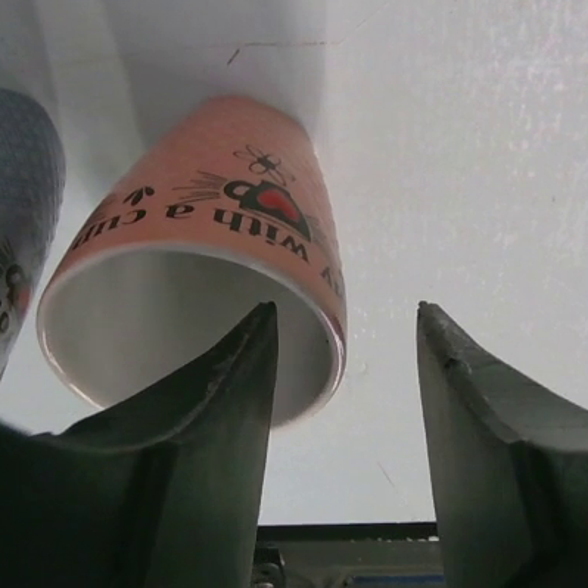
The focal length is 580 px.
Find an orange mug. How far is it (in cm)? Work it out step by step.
Location: (217, 227)
Opposite edges: (74, 240), (341, 271)
Size in the image = sqrt((341 - 74)^2 + (271 - 240)^2) = 269 px
Real size: about 5.7 cm
Depth = focal length * real size / size in the image = 580 * 5.7 / 269 = 12.3 cm
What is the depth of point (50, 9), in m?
0.165
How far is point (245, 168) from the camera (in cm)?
13.5
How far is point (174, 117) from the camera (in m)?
0.187
